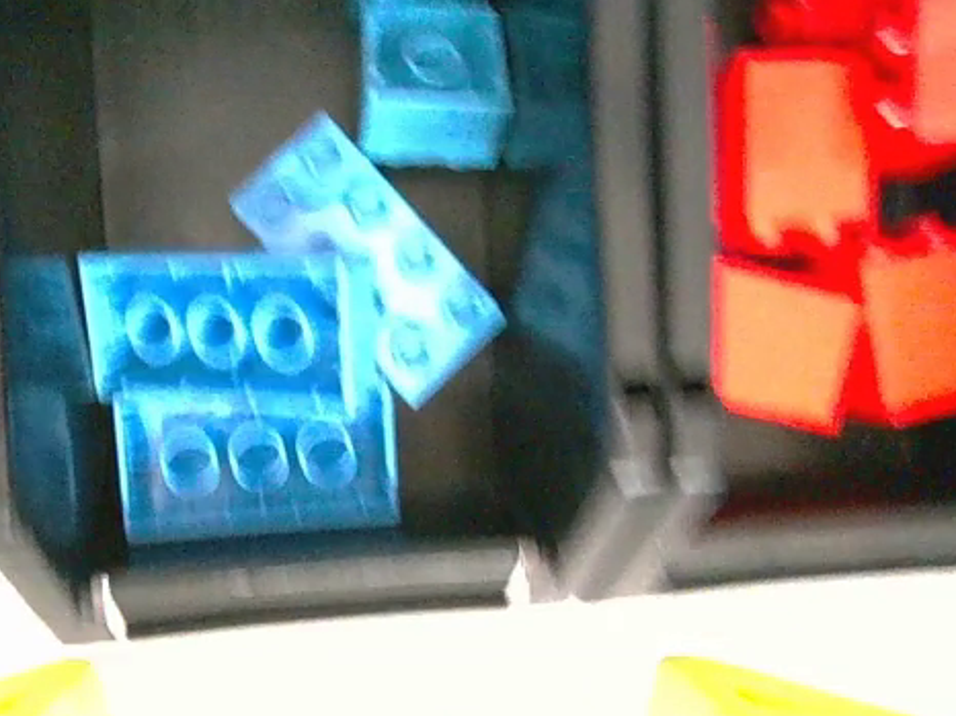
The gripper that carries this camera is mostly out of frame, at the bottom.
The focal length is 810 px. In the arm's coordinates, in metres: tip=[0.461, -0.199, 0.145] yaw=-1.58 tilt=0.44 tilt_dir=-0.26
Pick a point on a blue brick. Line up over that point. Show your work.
Blue brick: pixel (226, 468)
Going straight down, the gripper lands at: (330, 554)
Offset right in the image ≈ -0.023 m
Offset up in the image ≈ 0.017 m
Image right, in the arm's axes = (cos(yaw), sin(yaw)) = (cos(-1.58), sin(-1.58)) = (-0.009, -1.000)
Image up, in the arm's axes = (-sin(yaw), cos(yaw)) = (1.000, -0.009)
Move = offset right · image right + offset up · image up = -0.023 · (-0.009, -1.000) + 0.017 · (1.000, -0.009) = (0.017, 0.023) m
Goal = tip + move = (0.461, -0.199) + (0.017, 0.023) = (0.478, -0.176) m
Length of the move = √(0.017² + 0.023²) = 0.029 m
Already lined up (within 0.02 m)? 0.029 ≥ 0.02, so no
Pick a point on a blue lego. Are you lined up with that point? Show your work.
Blue lego: pixel (435, 85)
Going straight down, the gripper lands at: (330, 554)
Offset right in the image ≈ 0.026 m
Offset up in the image ≈ 0.104 m
Image right, in the arm's axes = (cos(yaw), sin(yaw)) = (cos(-1.58), sin(-1.58)) = (-0.009, -1.000)
Image up, in the arm's axes = (-sin(yaw), cos(yaw)) = (1.000, -0.009)
Move = offset right · image right + offset up · image up = 0.026 · (-0.009, -1.000) + 0.104 · (1.000, -0.009) = (0.104, -0.027) m
Goal = tip + move = (0.461, -0.199) + (0.104, -0.027) = (0.565, -0.226) m
Length of the move = √(0.104² + (-0.027)²) = 0.107 m
Lined up (within 0.02 m)? 0.107 ≥ 0.02, so no
